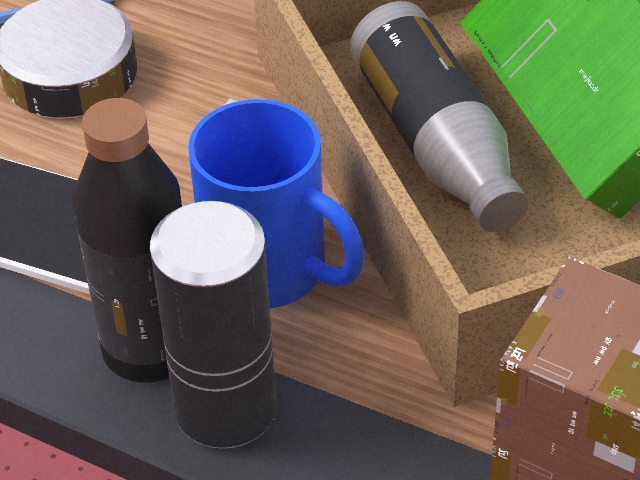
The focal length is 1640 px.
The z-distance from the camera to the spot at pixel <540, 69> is 95.9cm.
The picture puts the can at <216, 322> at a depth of 75.8cm.
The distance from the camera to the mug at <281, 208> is 84.5cm.
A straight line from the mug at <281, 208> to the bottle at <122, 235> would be 9.8cm long.
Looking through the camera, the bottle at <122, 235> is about 78.2cm away.
